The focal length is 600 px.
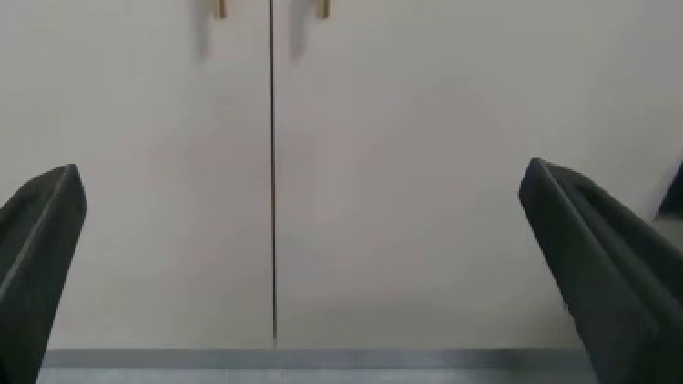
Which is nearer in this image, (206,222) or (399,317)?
(206,222)

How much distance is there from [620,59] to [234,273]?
44.5 cm

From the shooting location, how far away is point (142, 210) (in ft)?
2.004

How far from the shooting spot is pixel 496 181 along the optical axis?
633 mm

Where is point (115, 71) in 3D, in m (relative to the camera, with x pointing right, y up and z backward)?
(-0.202, 0.108, -0.509)

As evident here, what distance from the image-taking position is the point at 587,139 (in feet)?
2.002

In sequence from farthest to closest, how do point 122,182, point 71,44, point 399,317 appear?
point 399,317
point 122,182
point 71,44

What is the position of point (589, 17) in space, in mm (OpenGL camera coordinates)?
(204, 146, -530)

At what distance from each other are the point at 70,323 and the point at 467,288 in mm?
497

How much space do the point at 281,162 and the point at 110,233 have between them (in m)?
0.212

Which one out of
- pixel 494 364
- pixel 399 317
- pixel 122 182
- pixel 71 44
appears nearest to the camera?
pixel 71 44

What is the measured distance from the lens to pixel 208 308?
72.2cm

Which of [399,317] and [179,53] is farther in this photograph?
[399,317]

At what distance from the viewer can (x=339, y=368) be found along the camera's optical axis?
0.892 m

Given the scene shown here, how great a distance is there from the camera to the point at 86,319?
2.341 ft

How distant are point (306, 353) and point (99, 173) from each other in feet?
1.482

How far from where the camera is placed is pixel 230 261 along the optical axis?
674 millimetres

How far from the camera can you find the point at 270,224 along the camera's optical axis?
0.643 m

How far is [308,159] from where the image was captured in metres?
0.592

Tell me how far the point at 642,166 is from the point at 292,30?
15.08 inches

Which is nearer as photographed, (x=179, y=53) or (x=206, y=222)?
(x=179, y=53)

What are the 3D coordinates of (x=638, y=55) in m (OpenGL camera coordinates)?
(0.256, 0.119, -0.558)

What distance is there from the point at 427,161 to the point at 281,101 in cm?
16.1
